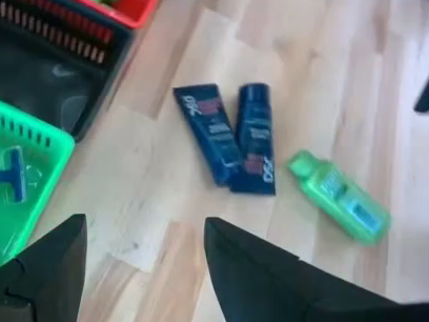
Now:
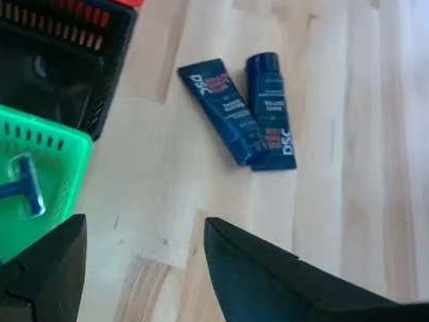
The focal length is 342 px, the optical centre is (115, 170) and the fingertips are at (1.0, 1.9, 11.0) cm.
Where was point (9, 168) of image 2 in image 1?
[2, 158]
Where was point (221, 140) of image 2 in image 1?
[204, 159]
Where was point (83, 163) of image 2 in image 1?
[63, 161]
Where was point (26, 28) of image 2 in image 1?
[38, 37]
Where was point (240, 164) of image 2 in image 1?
[218, 184]
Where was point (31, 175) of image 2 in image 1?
[19, 166]
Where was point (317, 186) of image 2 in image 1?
[293, 215]
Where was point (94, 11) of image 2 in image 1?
[98, 28]
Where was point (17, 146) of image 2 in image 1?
[11, 139]
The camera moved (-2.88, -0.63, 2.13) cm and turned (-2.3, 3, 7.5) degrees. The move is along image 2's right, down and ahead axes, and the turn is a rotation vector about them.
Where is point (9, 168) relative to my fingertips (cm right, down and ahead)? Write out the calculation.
Same point in image 1: (2, 158)
Lens distortion: small
With the camera's turn undone = (2, 158) rotated by (2.3, -3, -7.5) degrees = (-20, 160)
Parallax in x = -20 - 9 = -29 px
Pixels from centre = -20 - 115 = -135 px
Depth = (focal length · move right - pixels from centre · move ahead) / parallax = (342 · (-2.88) - (-135) · 2.13) / (-29) = (-984.96 - (-287.55)) / (-29) = -697.41 / (-29) = 24.0 cm
Right of the camera = (x - centre x) · depth / focal length = (9 - 115) · 24.0 / 342 = -7.4 cm
Down from the camera = (y - centre y) · depth / focal length = (168 - 170) · 24.0 / 342 = -0.1 cm
Offset = (right, down, depth) - fingertips = (-7.4, -0.1, 24.0) - (1.0, 1.9, 11.0) = (-8.4, -2.0, 13.0) cm
Is that point where the fingertips would close? no
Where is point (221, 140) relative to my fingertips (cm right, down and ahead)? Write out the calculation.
Same point in image 1: (204, 159)
Lens distortion: small
With the camera's turn undone = (204, 159) rotated by (2.3, -3, -7.5) degrees = (182, 135)
Parallax in x = 182 - 221 = -39 px
Pixels from centre = 182 - 115 = 67 px
Depth = (focal length · move right - pixels from centre · move ahead) / parallax = (342 · (-2.88) - 67 · 2.13) / (-39) = (-984.96 - 142.71) / (-39) = -1127.67 / (-39) = 28.9 cm
Right of the camera = (x - centre x) · depth / focal length = (221 - 115) · 28.9 / 342 = 9.0 cm
Down from the camera = (y - centre y) · depth / focal length = (140 - 170) · 28.9 / 342 = -2.5 cm
Offset = (right, down, depth) - fingertips = (9.0, -2.5, 28.9) - (1.0, 1.9, 11.0) = (8.0, -4.4, 17.9) cm
Is that point where the fingertips would close? no
